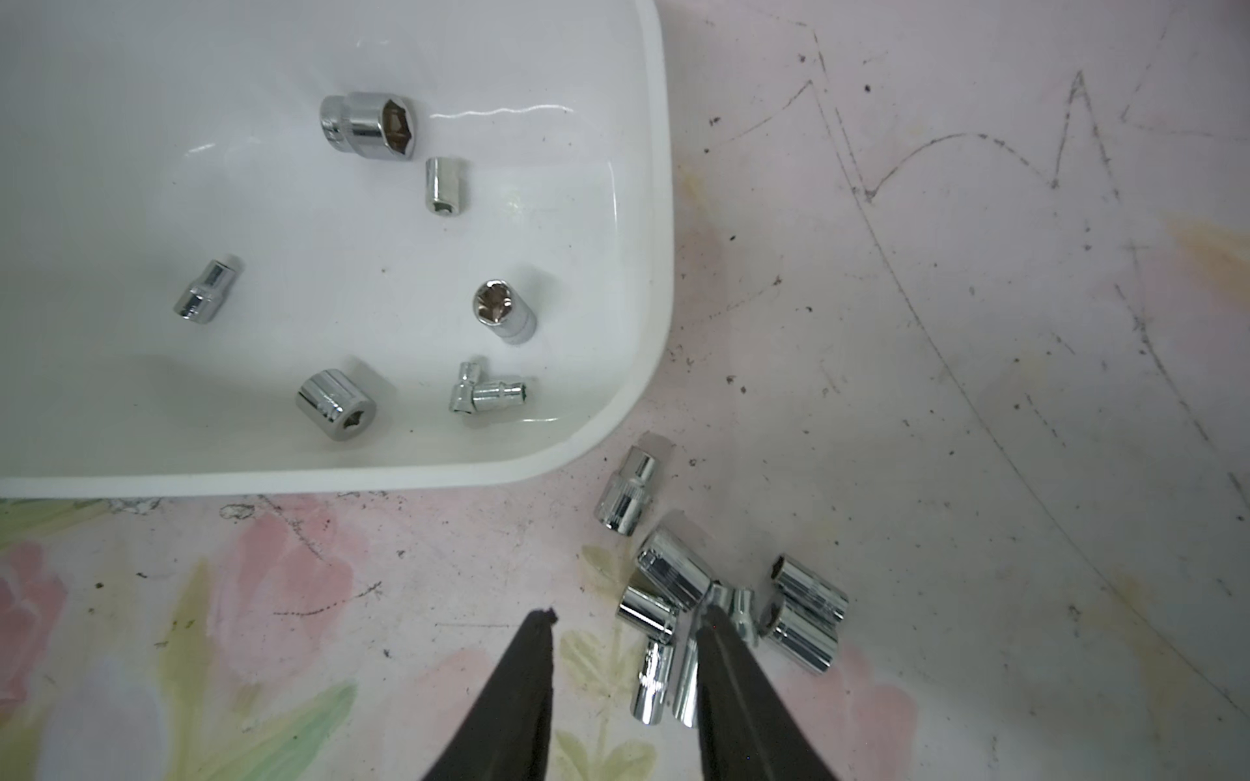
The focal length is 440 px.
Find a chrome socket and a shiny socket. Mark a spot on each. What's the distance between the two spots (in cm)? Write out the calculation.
Chrome socket: at (340, 408), depth ≈ 16.9 cm
Shiny socket: at (501, 310), depth ≈ 16.7 cm
Offset across the image ≈ 7.2 cm
Depth offset = 16.9 - 16.7 = 0.2 cm
Straight-line distance = √(offset across the image² + depth offset²) = √(7.2² + 0.2²) = 7.2 cm
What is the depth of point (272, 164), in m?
0.202
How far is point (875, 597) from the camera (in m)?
0.163
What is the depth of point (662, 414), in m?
0.178
